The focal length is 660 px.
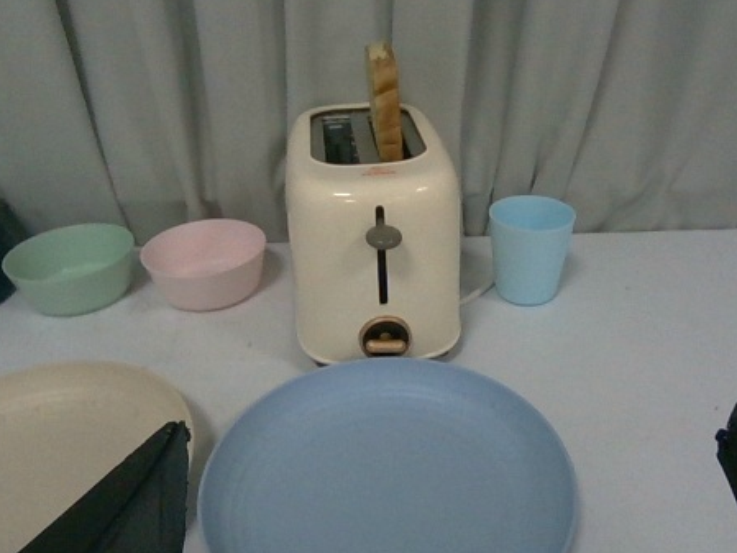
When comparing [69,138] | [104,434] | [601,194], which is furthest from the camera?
[601,194]

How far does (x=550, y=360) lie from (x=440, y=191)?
0.175 meters

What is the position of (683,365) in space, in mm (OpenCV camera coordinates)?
(251, 71, 515)

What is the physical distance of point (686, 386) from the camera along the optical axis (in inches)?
19.33

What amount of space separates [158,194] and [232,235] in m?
0.091

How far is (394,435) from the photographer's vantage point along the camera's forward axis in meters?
0.449

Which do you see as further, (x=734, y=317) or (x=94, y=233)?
(x=94, y=233)

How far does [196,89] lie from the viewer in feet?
2.025

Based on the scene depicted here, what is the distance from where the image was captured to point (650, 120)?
0.635 metres

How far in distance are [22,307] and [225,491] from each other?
345 millimetres

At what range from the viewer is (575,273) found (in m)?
0.642

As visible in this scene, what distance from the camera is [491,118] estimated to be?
0.633m

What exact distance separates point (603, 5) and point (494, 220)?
20.8 centimetres

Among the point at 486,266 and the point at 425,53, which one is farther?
the point at 486,266

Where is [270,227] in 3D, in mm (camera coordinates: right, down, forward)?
(-105, -53, 703)

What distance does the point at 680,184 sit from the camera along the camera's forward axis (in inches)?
26.61

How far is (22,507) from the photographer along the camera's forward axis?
1.342ft

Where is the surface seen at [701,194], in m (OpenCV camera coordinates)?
(0.353, -0.087, 0.686)

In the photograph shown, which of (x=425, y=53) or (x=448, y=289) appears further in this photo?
(x=425, y=53)

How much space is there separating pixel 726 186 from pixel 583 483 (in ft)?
1.387

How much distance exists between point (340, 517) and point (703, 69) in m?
0.516

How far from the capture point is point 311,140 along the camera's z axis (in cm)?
52.8

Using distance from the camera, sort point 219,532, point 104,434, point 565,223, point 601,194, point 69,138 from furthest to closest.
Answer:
point 601,194
point 69,138
point 565,223
point 104,434
point 219,532
